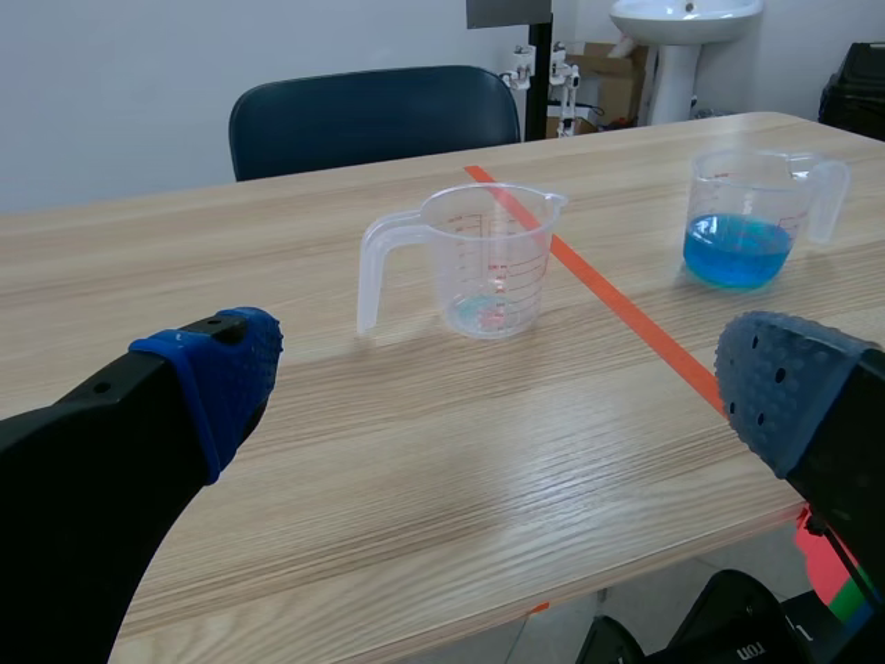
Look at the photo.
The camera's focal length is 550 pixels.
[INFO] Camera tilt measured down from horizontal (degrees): 36
